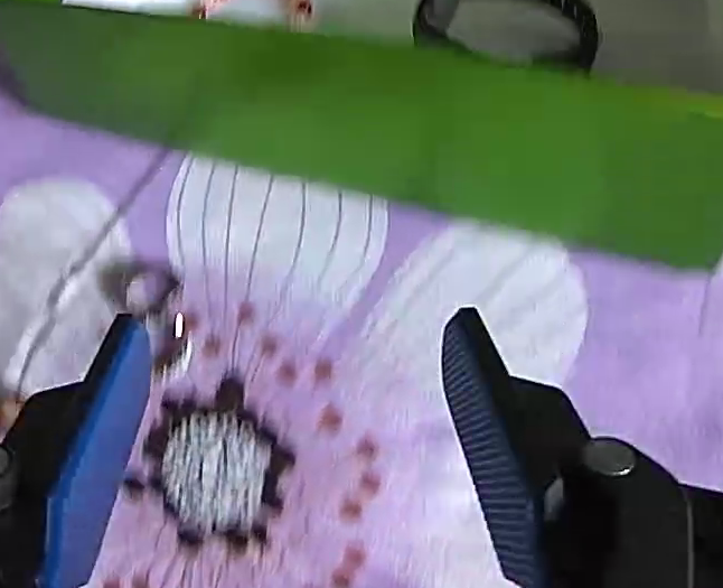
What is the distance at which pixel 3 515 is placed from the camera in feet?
0.24

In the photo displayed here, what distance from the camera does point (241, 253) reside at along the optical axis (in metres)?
0.23

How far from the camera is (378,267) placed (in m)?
0.22

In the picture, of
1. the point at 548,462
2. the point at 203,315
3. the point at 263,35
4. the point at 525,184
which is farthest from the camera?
the point at 203,315

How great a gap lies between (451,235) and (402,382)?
0.05 metres

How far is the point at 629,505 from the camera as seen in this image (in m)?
0.08

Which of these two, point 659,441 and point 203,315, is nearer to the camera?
point 659,441

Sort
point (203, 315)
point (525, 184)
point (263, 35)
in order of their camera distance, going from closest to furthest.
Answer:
point (263, 35) < point (525, 184) < point (203, 315)

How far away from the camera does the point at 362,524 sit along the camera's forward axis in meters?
0.18

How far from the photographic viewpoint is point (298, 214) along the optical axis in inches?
9.35

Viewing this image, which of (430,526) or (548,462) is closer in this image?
(548,462)

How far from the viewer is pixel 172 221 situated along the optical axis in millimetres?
240

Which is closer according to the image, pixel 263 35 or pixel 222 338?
pixel 263 35

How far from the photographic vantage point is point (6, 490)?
7.5cm

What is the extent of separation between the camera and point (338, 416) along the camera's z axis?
0.658 ft

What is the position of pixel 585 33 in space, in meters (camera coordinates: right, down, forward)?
(0.087, -0.095, 0.238)

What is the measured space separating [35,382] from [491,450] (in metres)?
0.17

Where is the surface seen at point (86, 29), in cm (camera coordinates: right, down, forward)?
(-9.2, -8.6, 20.5)

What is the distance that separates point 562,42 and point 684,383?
148 mm

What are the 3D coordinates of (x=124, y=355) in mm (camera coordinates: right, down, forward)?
(-38, 11, 107)

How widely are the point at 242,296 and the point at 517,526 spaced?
15.1cm

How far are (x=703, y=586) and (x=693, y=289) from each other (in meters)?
0.15

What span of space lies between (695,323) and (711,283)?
16mm
